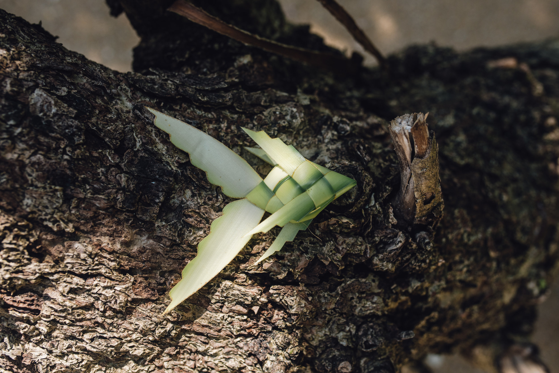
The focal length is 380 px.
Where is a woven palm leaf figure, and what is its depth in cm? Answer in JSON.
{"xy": [256, 195], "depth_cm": 24.0}
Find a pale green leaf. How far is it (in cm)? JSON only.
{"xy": [210, 156], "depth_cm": 24.3}
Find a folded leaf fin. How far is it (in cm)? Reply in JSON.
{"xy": [217, 248], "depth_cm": 23.2}
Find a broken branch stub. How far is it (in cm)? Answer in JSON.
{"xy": [417, 169], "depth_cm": 24.0}
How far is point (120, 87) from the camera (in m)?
0.25
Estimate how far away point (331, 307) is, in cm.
26.0
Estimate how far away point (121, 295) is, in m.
0.24
